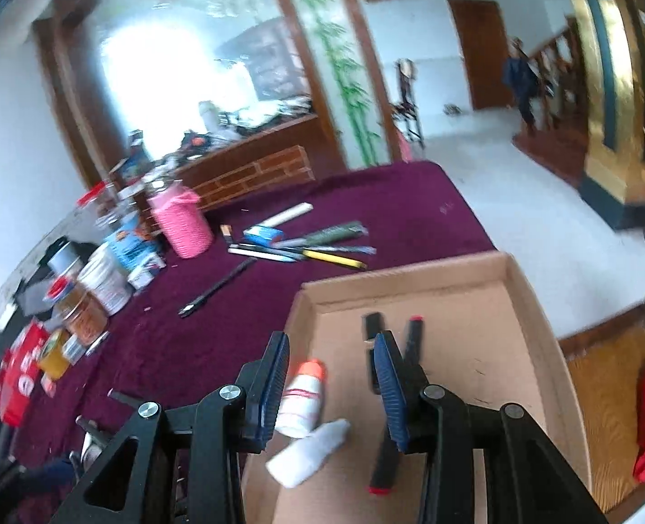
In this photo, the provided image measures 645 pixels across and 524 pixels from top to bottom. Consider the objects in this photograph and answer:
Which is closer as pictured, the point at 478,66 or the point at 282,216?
the point at 282,216

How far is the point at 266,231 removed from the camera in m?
0.453

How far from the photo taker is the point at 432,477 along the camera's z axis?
0.145 feet

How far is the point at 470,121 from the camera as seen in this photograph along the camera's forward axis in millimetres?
3187

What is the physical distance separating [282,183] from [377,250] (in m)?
0.924

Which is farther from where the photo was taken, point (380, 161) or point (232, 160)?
point (380, 161)

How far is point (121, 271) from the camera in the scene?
1.534 ft

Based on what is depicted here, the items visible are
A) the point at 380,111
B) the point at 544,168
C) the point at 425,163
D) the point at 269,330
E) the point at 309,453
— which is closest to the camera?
the point at 309,453

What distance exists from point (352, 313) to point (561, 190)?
7.295ft

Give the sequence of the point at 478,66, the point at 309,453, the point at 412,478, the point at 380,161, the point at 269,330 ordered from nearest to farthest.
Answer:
the point at 412,478
the point at 309,453
the point at 269,330
the point at 380,161
the point at 478,66

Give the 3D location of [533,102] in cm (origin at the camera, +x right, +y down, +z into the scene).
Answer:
(235.3, -183.0, 205.5)

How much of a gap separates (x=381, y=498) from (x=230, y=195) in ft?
4.075

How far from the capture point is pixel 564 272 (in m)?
1.001

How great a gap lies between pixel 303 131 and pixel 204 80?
65.0 cm

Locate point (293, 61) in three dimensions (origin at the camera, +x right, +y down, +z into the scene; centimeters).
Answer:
(-12.2, -82.8, 92.9)

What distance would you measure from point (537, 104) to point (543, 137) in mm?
579

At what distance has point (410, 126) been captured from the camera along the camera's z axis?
305.6 cm

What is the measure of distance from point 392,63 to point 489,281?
14.312 feet

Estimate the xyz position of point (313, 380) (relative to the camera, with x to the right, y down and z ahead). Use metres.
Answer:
(-0.007, 0.093, 0.204)

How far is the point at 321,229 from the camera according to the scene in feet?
1.412

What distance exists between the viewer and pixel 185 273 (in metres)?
0.465

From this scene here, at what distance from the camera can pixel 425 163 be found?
519 mm

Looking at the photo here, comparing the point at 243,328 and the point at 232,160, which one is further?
the point at 232,160
